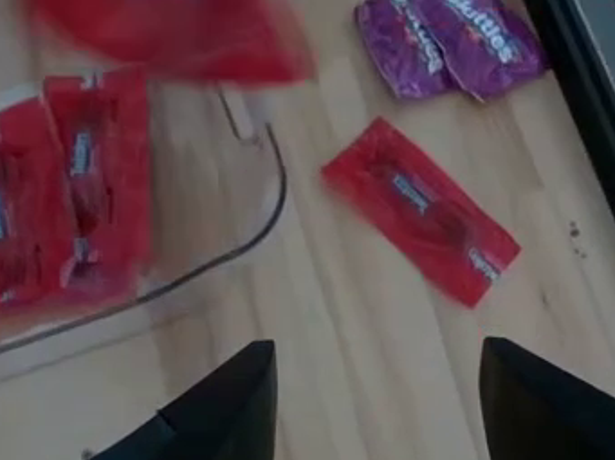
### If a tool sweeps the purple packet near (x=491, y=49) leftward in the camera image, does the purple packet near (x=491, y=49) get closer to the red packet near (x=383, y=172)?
yes

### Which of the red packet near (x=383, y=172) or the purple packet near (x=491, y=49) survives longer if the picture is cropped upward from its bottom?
the purple packet

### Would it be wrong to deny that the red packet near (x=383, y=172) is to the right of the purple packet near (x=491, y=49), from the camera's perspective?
no

